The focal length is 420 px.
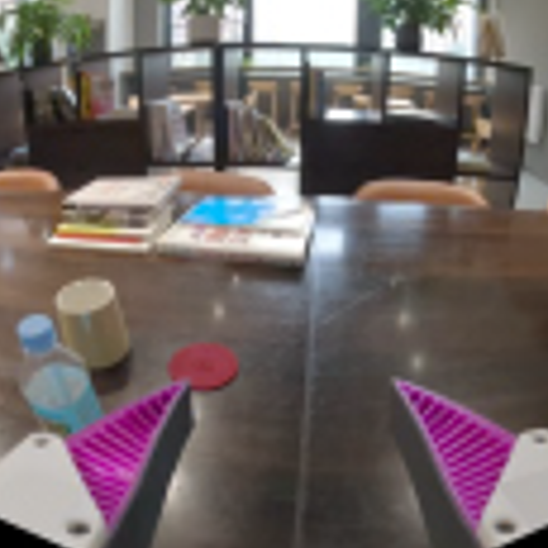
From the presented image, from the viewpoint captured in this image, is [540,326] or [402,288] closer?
[540,326]

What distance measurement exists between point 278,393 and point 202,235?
40.7 centimetres

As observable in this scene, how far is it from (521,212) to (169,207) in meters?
0.938

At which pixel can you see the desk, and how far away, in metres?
(464, 312), 0.615 metres

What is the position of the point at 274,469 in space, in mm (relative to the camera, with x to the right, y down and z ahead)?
(-1, 195, 381)

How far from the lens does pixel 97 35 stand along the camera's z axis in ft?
16.274

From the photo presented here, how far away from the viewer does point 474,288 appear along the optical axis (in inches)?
26.52

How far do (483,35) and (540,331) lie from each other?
1.750 meters

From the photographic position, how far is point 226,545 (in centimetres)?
30.1

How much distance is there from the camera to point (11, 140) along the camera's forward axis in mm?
2225

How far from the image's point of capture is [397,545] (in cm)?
29.3

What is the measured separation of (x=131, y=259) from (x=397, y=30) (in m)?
1.691

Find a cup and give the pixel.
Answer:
(92,321)

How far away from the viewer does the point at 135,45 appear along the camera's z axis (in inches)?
219.42

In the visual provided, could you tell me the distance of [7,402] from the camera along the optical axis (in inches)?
16.61

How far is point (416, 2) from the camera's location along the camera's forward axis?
1.557 m

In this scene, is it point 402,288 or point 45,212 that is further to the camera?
point 45,212

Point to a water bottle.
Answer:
(50, 374)

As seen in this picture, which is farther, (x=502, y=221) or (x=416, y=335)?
(x=502, y=221)

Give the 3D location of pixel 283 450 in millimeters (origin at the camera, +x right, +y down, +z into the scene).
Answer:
(9, 182, 402)
